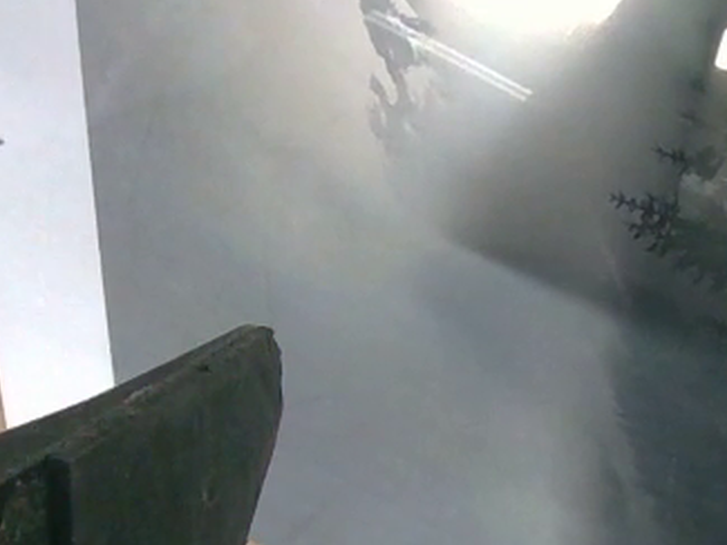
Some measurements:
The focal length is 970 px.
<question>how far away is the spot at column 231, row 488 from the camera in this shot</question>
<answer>13.8 cm</answer>
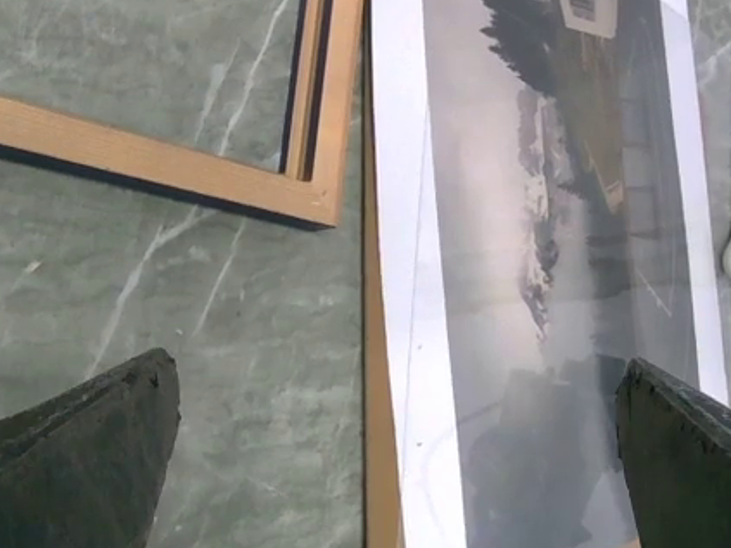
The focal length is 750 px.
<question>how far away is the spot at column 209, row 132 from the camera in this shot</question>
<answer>30.1 cm</answer>
